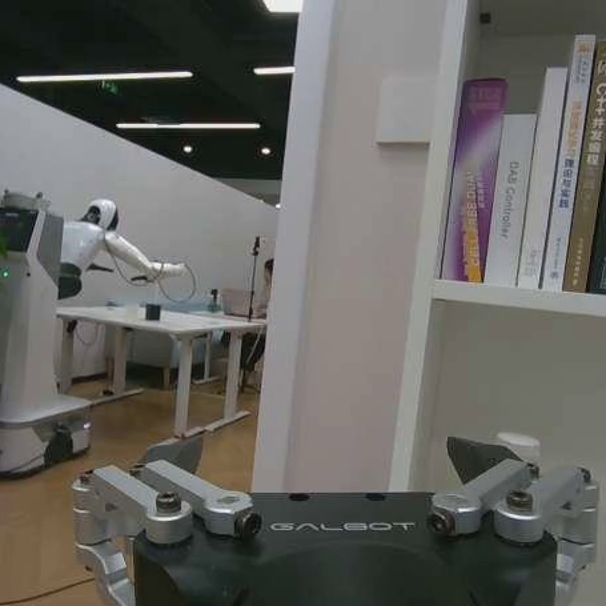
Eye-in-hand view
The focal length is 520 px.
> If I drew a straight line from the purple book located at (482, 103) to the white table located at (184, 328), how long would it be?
109.0 inches
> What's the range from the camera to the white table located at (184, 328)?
123.5 inches
